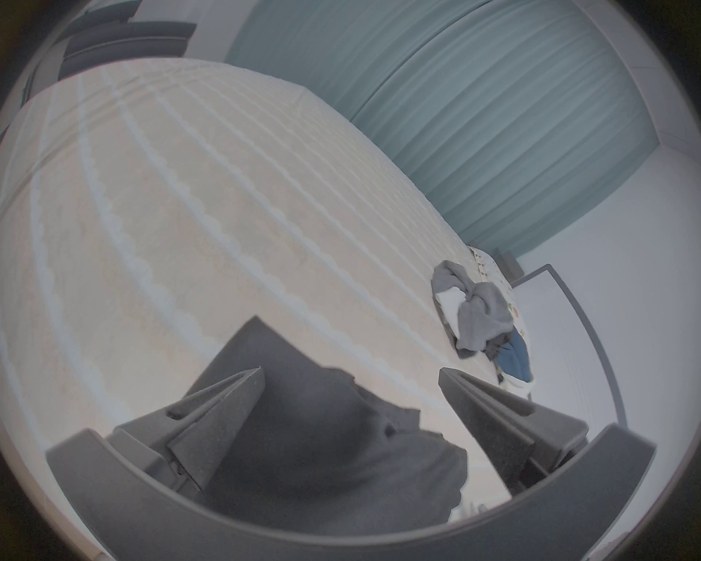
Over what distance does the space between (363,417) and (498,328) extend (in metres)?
0.325

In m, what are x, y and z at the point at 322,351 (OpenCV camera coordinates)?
(-0.025, 0.065, 0.168)

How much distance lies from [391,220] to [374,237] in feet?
0.438

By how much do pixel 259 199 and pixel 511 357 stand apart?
2.277 feet

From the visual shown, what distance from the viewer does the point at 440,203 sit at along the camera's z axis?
1307 millimetres

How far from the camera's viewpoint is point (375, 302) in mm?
248

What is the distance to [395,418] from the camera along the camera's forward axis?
157mm

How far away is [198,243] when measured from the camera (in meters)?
0.138

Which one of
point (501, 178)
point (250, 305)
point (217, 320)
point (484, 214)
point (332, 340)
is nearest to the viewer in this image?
point (217, 320)

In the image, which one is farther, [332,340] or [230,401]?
[332,340]

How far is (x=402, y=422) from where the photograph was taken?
0.158 m

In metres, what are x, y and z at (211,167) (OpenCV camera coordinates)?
(-0.169, -0.138, 0.178)

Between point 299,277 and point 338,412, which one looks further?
point 299,277

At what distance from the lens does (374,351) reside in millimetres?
205

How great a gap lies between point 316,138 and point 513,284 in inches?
60.05

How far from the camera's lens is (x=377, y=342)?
21.5cm

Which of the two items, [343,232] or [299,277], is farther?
[343,232]

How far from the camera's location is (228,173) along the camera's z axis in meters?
0.191

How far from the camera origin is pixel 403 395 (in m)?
0.198

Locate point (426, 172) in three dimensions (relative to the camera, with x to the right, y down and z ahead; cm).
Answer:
(56.0, -79.1, 121.4)

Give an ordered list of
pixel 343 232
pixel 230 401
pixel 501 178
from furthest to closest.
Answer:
pixel 501 178, pixel 343 232, pixel 230 401

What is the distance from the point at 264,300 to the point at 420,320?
0.798 feet

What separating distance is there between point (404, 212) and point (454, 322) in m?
0.362
